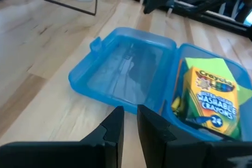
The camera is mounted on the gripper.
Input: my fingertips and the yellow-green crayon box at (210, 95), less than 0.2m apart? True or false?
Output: true
